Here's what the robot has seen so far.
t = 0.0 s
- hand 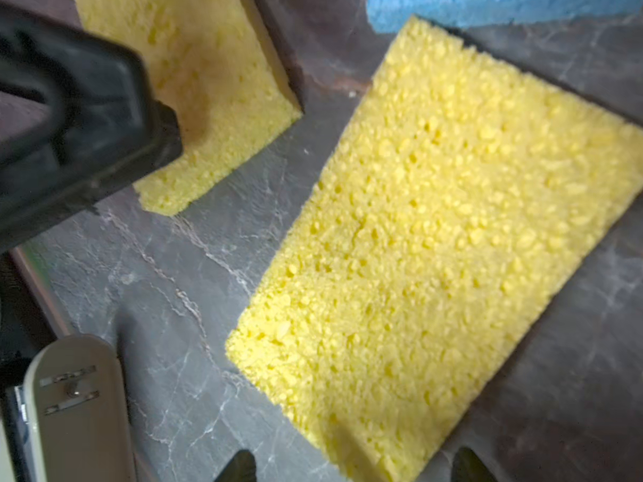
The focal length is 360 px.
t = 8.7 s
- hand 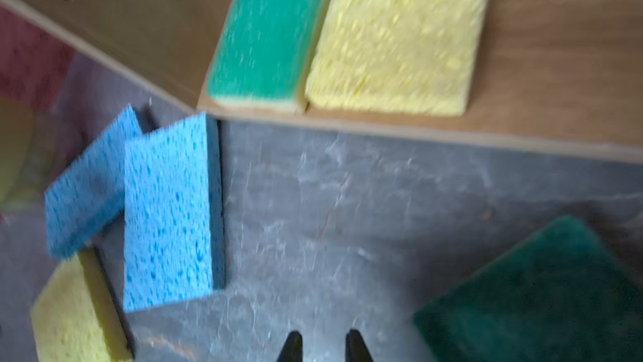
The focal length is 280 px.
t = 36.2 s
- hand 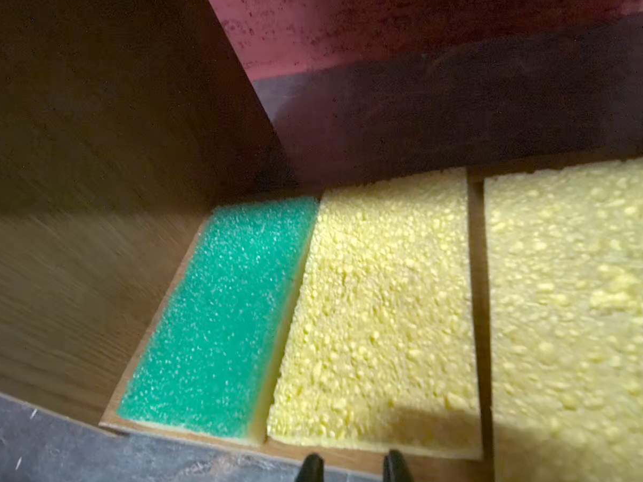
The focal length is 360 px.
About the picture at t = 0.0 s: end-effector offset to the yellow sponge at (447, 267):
Right: 0.03 meters / up: 0.04 meters / forward: 0.03 meters
